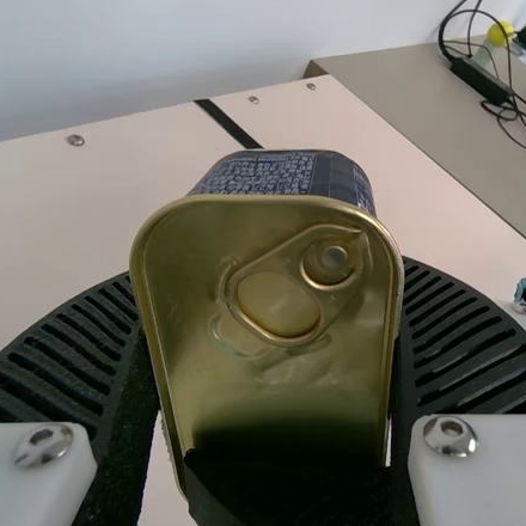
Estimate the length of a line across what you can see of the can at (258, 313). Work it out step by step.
Real span ≈ 5.6 cm
Edge pixels: (144, 328), (401, 296)
Span in pixels = √((401 - 144)² + (328 - 296)²) = 259 px
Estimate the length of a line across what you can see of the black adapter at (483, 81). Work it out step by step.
Real span ≈ 15.8 cm
Edge pixels: (455, 59), (507, 101)
Span in pixels = √((507 - 455)² + (101 - 59)²) = 67 px
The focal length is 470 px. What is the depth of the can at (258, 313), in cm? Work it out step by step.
Distance = focal length · real span / span in pixels = 470 · 5.6 / 259 = 10.2 cm
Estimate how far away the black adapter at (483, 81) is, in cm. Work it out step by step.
Distance = focal length · real span / span in pixels = 470 · 15.8 / 67 = 110.8 cm
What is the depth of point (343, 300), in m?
0.101
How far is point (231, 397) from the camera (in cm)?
10.8
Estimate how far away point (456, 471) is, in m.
0.061
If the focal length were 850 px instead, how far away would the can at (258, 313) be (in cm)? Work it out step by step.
Distance = focal length · real span / span in pixels = 850 · 5.6 / 259 = 18.4 cm
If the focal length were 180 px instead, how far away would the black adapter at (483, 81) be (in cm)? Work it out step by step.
Distance = focal length · real span / span in pixels = 180 · 15.8 / 67 = 42.4 cm
